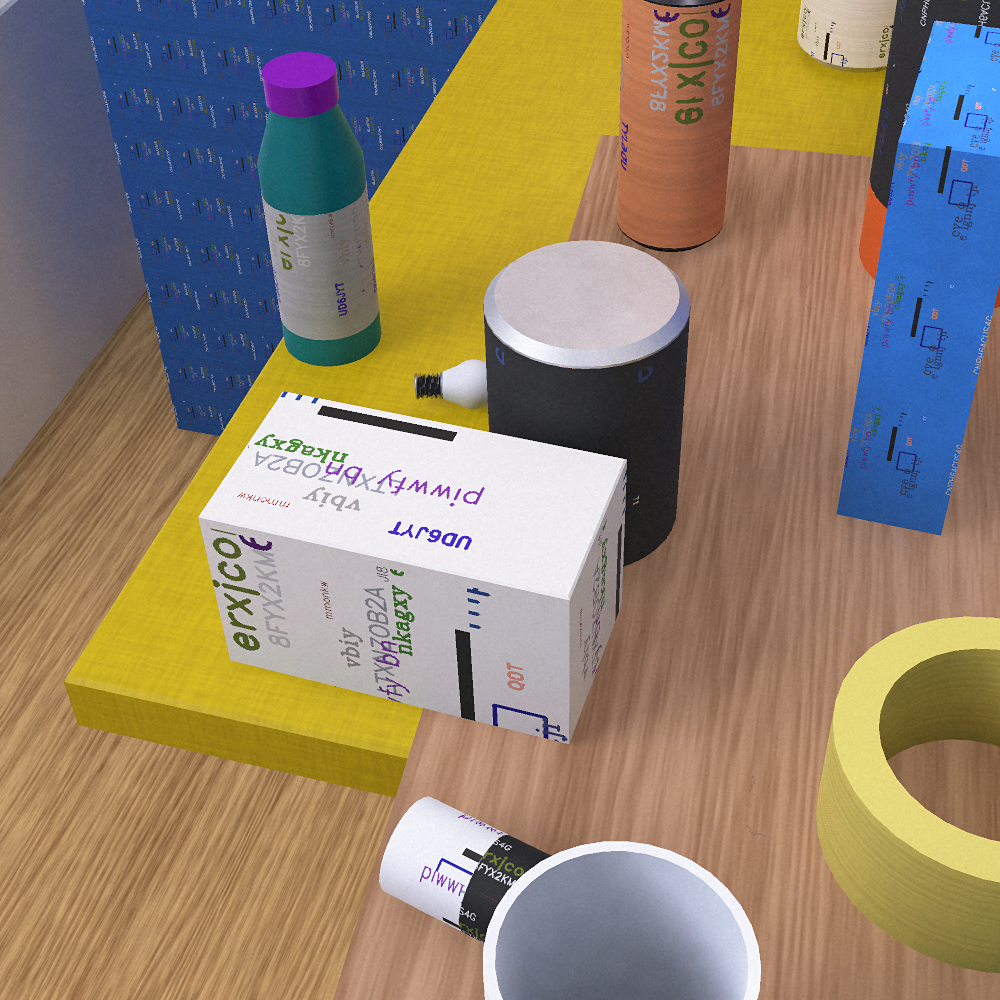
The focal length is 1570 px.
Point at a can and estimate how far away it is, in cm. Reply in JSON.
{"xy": [595, 367], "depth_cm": 53.4}
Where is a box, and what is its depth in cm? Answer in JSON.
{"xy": [420, 562], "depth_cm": 51.1}
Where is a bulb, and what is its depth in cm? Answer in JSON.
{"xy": [457, 385], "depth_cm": 67.1}
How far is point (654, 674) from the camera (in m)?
0.57
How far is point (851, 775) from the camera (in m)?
0.48
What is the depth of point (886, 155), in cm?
70.5
